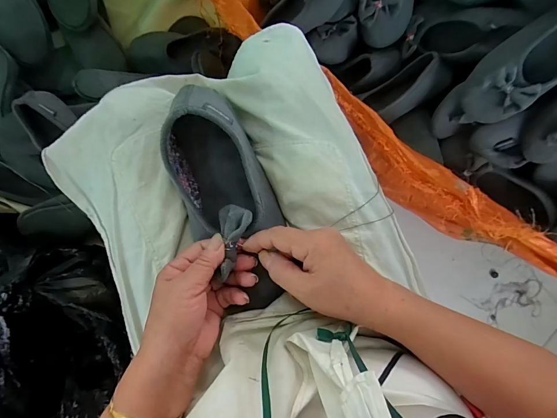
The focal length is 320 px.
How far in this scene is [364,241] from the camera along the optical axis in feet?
1.143

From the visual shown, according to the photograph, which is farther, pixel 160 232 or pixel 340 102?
pixel 340 102

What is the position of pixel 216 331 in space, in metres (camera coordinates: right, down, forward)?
(-0.059, 0.117, 0.311)

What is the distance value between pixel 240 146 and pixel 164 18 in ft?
2.001

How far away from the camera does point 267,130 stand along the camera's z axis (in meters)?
0.353

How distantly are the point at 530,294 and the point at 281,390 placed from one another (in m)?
0.929

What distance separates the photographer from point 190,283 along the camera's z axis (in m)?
0.280

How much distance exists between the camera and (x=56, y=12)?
2.171ft

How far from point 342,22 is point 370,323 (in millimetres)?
570

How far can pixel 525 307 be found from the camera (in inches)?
33.99

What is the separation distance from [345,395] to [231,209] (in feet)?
0.618

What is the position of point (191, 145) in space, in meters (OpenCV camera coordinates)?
(-0.095, -0.070, 0.355)

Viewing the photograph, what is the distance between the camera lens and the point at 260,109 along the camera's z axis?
342mm

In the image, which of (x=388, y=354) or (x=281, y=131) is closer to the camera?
(x=388, y=354)

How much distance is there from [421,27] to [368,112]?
221mm

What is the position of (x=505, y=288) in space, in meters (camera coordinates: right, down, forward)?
(0.598, 0.211, 0.855)

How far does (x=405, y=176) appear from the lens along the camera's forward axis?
1.701 feet

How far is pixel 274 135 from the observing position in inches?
13.72

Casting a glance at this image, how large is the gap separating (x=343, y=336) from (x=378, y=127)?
0.354 metres

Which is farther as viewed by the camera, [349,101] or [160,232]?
[349,101]

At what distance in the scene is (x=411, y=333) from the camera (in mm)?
268

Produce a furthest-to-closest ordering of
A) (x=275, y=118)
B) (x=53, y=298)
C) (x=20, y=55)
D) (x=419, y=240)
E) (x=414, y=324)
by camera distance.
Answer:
1. (x=419, y=240)
2. (x=20, y=55)
3. (x=53, y=298)
4. (x=275, y=118)
5. (x=414, y=324)

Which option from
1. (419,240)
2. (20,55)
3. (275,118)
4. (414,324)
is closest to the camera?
(414,324)
